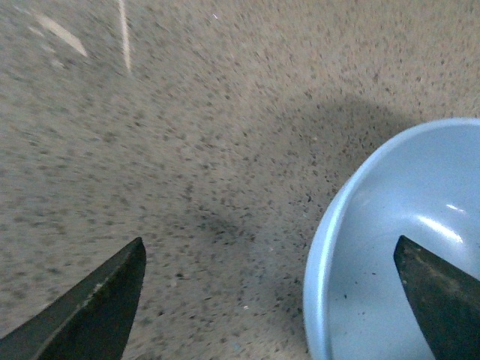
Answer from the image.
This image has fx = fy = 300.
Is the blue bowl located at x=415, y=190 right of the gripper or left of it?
The answer is right.
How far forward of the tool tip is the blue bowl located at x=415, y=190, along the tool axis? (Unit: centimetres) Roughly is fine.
It's 4 centimetres.
